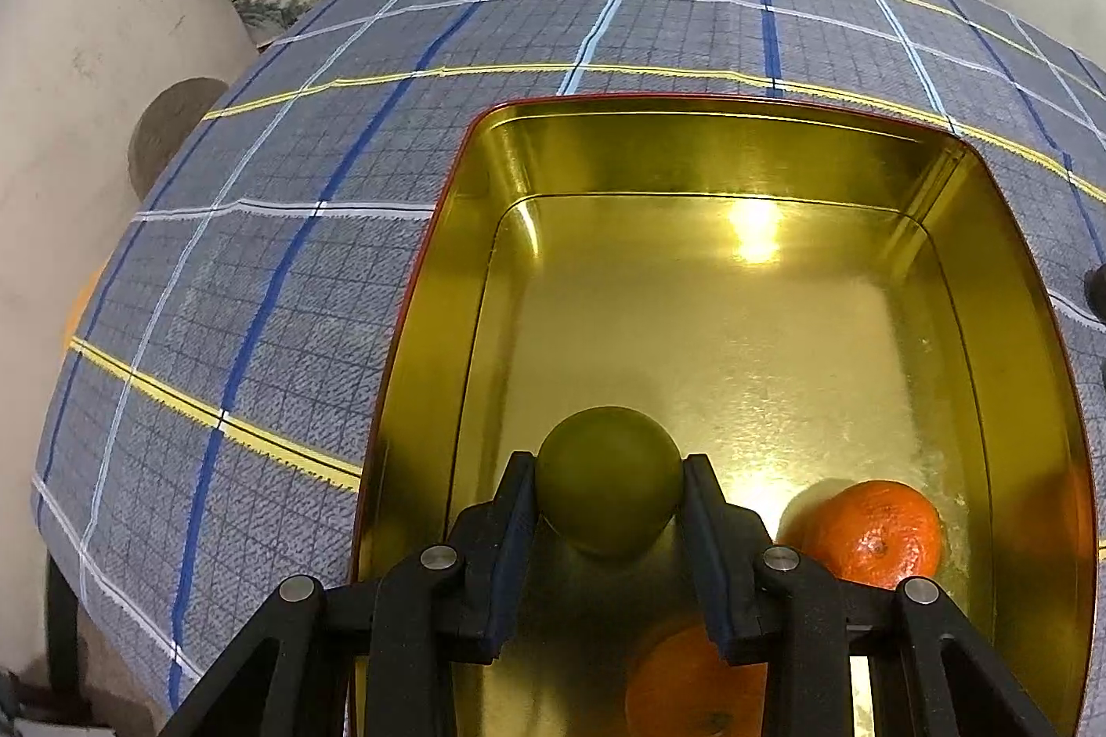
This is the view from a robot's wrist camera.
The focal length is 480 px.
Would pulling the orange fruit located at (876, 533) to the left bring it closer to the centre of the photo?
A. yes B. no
A.
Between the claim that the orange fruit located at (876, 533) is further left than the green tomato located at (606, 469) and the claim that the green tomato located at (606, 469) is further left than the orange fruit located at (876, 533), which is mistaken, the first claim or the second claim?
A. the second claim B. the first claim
B.
